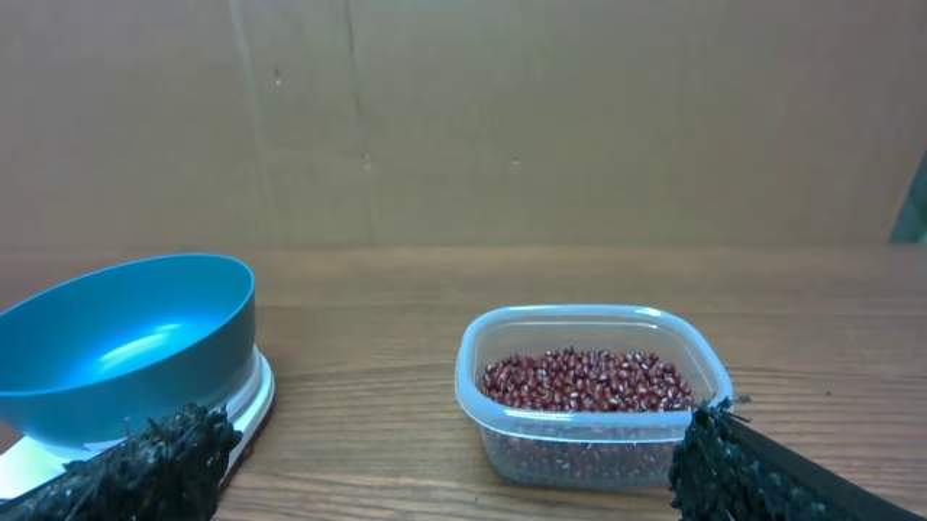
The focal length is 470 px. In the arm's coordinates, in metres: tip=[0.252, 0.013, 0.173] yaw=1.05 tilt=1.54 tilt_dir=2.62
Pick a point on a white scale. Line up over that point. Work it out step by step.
White scale: pixel (34, 460)
Where the gripper would land: below the image
Gap right in the image ≈ -0.284 m
Gap up in the image ≈ 0.144 m
Image right, in the arm's axes = (cos(yaw), sin(yaw)) = (cos(1.05), sin(1.05)) = (0.498, 0.867)
Image up, in the arm's axes = (-sin(yaw), cos(yaw)) = (-0.867, 0.498)
Move = gap right · image right + gap up · image up = -0.284 · (0.498, 0.867) + 0.144 · (-0.867, 0.498) = (-0.266, -0.175) m
Goal = tip + move = (0.252, 0.013) + (-0.266, -0.175) = (-0.014, -0.162) m
Length of the move = √((-0.266)² + (-0.175)²) = 0.318 m
Lined up to begin with (within 0.02 m)? 0.318 ≥ 0.02, so no
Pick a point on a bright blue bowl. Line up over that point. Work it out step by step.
Bright blue bowl: pixel (126, 345)
Where the gripper would land: below the image
Gap right in the image ≈ -0.273 m
Gap up in the image ≈ 0.232 m
Image right, in the arm's axes = (cos(yaw), sin(yaw)) = (cos(1.05), sin(1.05)) = (0.498, 0.867)
Image up, in the arm's axes = (-sin(yaw), cos(yaw)) = (-0.867, 0.498)
Move = gap right · image right + gap up · image up = -0.273 · (0.498, 0.867) + 0.232 · (-0.867, 0.498) = (-0.337, -0.121) m
Goal = tip + move = (0.252, 0.013) + (-0.337, -0.121) = (-0.085, -0.108) m
Length of the move = √((-0.337)² + (-0.121)²) = 0.358 m
Lined up to begin with (within 0.02 m)? 0.358 ≥ 0.02, so no
